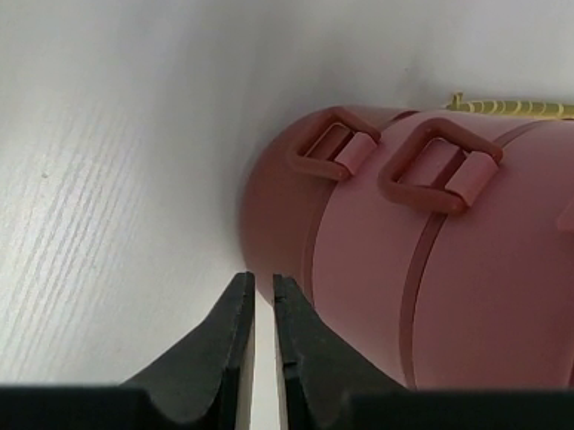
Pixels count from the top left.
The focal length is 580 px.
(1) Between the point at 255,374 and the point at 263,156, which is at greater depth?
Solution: the point at 263,156
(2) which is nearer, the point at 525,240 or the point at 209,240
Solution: the point at 525,240
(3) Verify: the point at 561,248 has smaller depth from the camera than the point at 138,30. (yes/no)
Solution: yes
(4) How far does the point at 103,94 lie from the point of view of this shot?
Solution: about 0.299 meters
